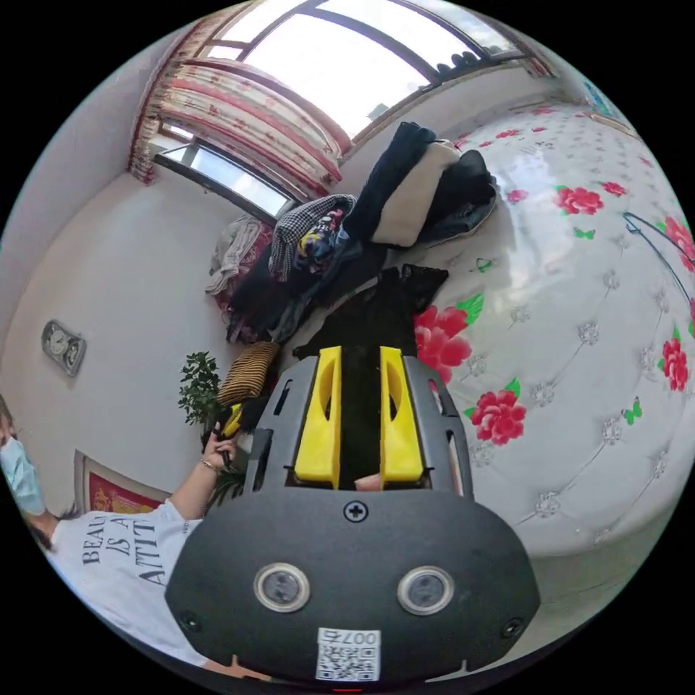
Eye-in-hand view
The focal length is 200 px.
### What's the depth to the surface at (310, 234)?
65.3 cm

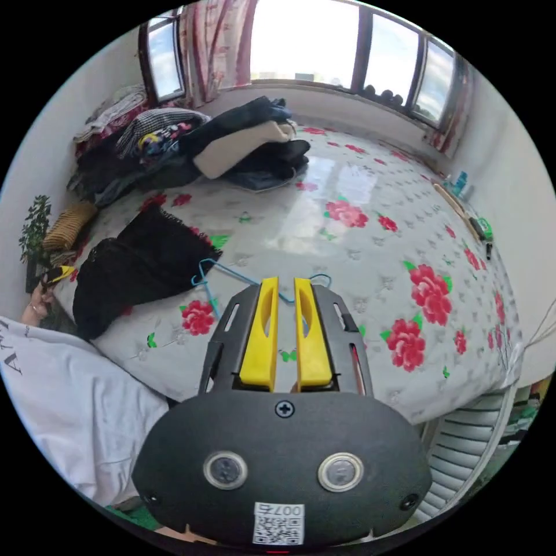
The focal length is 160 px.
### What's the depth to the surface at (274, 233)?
48.3 cm

